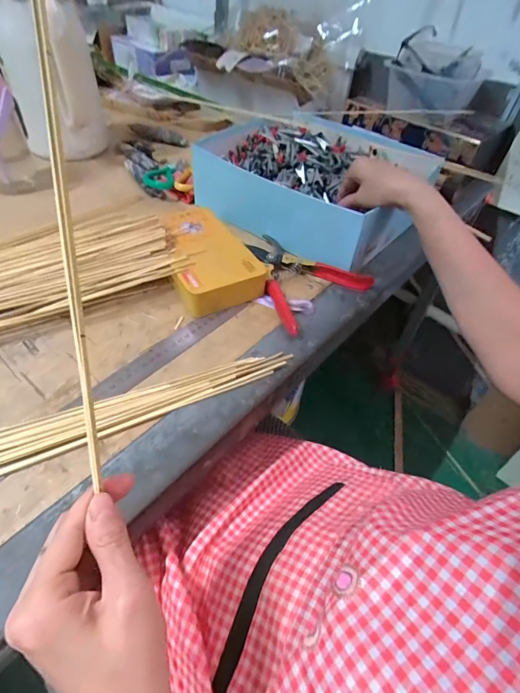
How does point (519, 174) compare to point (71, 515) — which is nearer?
point (71, 515)

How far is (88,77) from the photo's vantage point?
0.626 metres

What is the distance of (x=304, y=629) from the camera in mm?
262

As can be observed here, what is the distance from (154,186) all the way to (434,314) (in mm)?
818

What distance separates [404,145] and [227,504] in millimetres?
603

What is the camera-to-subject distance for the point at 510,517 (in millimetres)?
214

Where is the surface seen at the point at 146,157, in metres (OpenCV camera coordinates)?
(-0.217, -0.361, 0.712)

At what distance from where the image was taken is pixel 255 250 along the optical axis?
1.735 feet

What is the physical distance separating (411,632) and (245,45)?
3.366 ft

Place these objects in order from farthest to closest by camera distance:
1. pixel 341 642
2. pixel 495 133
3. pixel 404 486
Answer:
pixel 495 133 → pixel 404 486 → pixel 341 642

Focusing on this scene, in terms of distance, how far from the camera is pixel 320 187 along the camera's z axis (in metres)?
0.593

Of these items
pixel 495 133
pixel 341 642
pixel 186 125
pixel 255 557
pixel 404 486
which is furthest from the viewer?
pixel 186 125

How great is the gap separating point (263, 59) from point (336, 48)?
186mm

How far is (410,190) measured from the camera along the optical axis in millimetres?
434

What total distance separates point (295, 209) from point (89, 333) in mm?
303

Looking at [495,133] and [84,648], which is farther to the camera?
[495,133]

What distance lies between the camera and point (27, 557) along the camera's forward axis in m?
0.272

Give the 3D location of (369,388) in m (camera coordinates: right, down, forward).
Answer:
(0.354, 0.138, 1.204)

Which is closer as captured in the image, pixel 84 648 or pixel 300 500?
pixel 84 648

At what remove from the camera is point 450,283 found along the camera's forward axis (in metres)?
0.424

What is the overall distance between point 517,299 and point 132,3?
4.548 feet

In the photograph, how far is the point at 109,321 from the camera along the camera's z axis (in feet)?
1.438

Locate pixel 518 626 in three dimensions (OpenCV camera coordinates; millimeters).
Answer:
(114, 124, 165)
